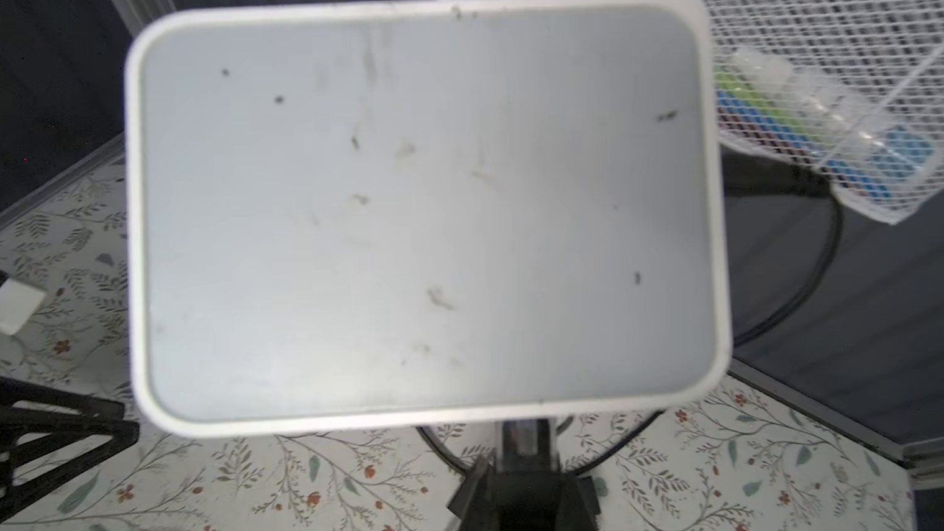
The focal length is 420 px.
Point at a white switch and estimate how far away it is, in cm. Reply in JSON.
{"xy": [425, 212], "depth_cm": 7.8}
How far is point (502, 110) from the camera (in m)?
0.078
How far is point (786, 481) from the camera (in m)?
0.511
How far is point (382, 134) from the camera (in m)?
0.078
